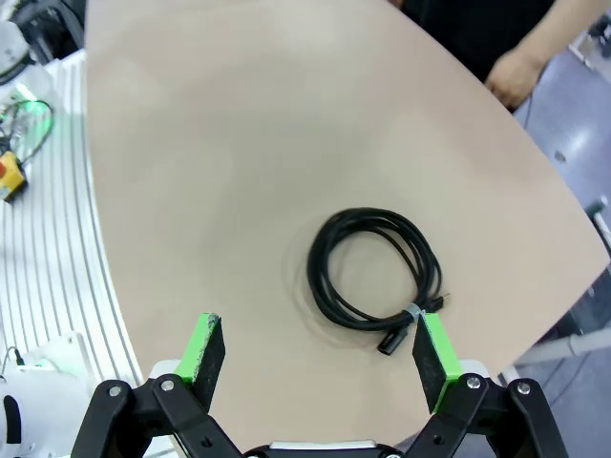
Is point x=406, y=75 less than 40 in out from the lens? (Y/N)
Y

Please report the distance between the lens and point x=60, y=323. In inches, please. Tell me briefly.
The z-distance from the camera to point x=60, y=323 is 18.1 in.

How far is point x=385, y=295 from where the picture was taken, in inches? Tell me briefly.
Measured from the camera, point x=385, y=295 is 13.5 in away.

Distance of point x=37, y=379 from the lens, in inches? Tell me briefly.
Point x=37, y=379 appears at a camera distance of 13.4 in.

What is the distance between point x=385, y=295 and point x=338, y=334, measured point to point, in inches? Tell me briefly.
A string stretched from point x=385, y=295 to point x=338, y=334 would measure 2.5 in.

